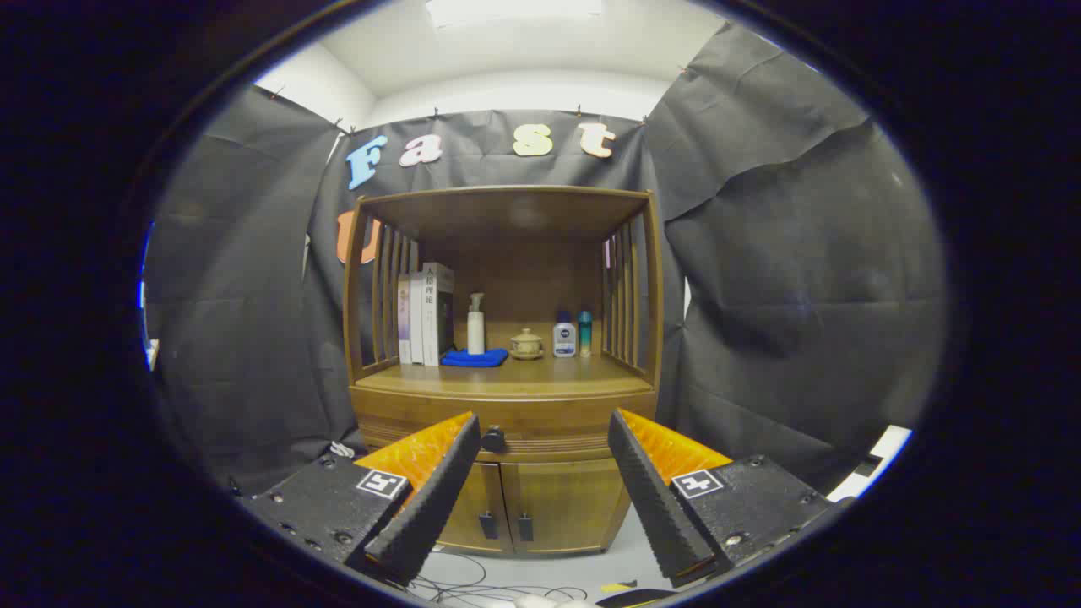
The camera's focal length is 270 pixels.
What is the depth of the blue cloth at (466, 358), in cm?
64.4
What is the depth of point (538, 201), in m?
0.469
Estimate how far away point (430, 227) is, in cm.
58.0
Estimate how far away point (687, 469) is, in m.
0.075
